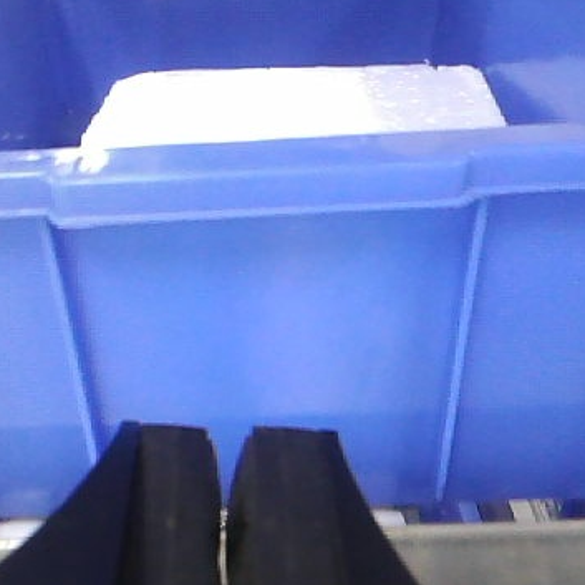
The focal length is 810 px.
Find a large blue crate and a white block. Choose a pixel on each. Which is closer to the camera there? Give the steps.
Large blue crate: pixel (256, 275), depth ≈ 27.3 cm
White block: pixel (289, 106), depth ≈ 49.4 cm
Comparison: 27.3 < 49.4
Closer: large blue crate
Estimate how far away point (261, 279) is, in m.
0.274
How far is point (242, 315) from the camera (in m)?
0.283
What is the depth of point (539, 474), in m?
0.330
